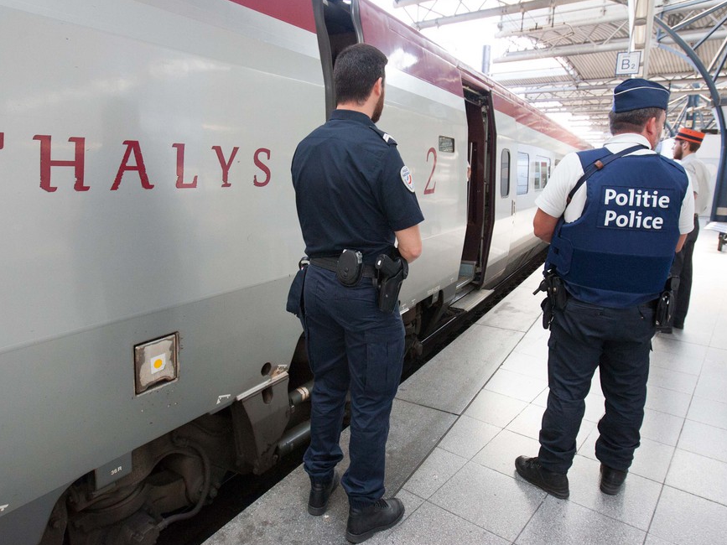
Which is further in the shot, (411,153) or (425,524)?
(411,153)

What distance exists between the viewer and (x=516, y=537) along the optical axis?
2.20 metres

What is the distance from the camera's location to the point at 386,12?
3309 mm

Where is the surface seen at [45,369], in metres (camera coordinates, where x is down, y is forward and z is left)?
(0.29, 1.48, 0.94)

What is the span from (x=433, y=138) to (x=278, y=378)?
2173 millimetres

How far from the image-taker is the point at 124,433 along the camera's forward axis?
1761 mm

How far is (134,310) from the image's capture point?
1683 millimetres

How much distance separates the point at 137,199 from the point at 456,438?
2219mm

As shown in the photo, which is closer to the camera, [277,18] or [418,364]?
[277,18]

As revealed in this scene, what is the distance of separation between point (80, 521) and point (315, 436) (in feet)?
3.17

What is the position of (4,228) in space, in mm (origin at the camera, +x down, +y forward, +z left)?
(-117, 1332, 955)

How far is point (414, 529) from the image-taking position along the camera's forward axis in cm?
222

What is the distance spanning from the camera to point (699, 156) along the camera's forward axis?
764 inches

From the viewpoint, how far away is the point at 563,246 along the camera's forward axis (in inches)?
90.2

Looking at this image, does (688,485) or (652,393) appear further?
(652,393)

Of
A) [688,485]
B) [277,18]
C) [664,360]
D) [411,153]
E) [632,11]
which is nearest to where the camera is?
[277,18]

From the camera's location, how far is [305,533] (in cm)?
220

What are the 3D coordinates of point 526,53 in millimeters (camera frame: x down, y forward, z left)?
(-6183, 14160, -4586)

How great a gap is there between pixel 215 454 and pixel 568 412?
5.62 ft

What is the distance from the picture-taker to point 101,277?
1574 millimetres

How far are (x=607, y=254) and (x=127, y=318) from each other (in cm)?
193

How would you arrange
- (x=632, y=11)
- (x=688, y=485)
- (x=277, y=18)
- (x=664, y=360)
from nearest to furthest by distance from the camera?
(x=277, y=18)
(x=688, y=485)
(x=664, y=360)
(x=632, y=11)

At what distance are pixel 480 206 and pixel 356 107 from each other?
3626 mm
